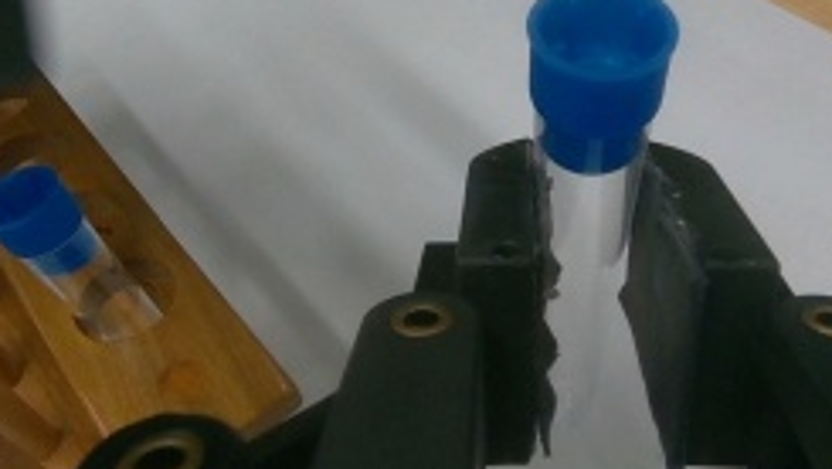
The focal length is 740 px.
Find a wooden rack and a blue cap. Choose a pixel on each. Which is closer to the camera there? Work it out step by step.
Wooden rack: at (113, 385), depth ≈ 15.6 cm
Blue cap: at (599, 22), depth ≈ 7.1 cm
Comparison: 7.1 < 15.6
Closer: blue cap
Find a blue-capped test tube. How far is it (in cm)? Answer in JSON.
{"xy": [25, 209], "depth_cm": 14.1}
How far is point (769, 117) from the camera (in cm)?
34.2
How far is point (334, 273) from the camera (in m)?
0.28
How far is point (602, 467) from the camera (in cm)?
23.1
